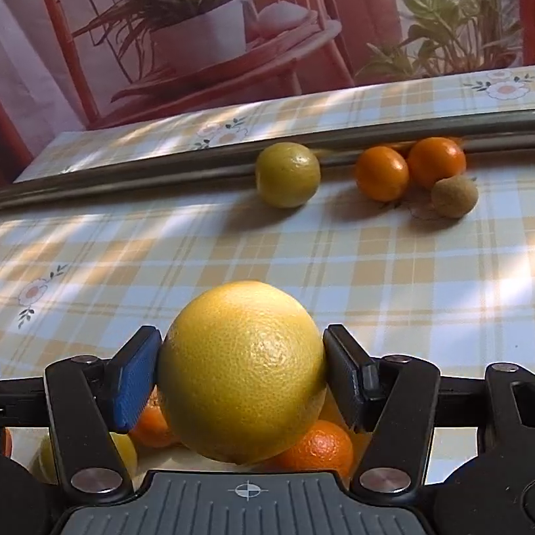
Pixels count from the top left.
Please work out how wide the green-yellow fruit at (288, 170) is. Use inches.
1.8 inches

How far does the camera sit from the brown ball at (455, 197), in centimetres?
Somewhere near 28.1 centimetres.

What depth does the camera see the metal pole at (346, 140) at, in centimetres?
35.3 centimetres.

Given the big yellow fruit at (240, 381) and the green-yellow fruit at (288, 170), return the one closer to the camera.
The closer one is the big yellow fruit.

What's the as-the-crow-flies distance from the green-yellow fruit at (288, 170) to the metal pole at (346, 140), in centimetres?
Estimated: 5.4 centimetres.

